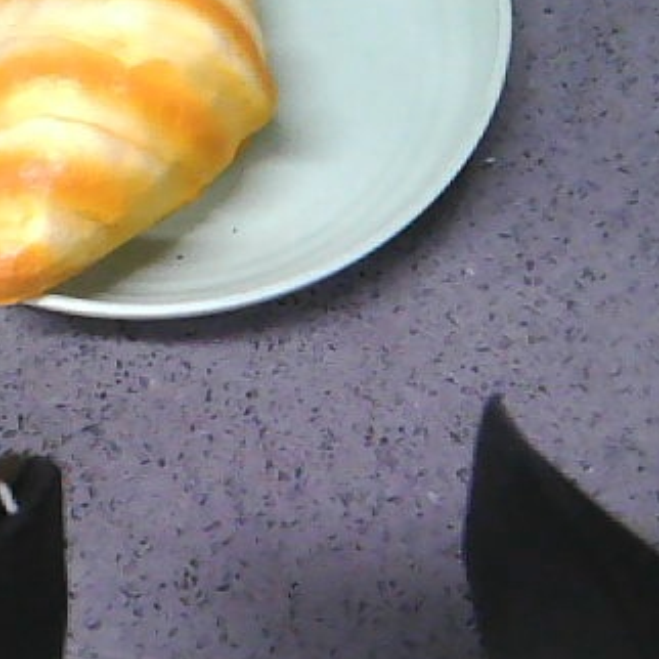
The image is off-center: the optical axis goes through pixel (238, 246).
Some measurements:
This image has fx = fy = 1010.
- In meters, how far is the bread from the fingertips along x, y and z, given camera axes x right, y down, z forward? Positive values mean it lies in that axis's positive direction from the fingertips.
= (-0.032, -0.071, 0.120)
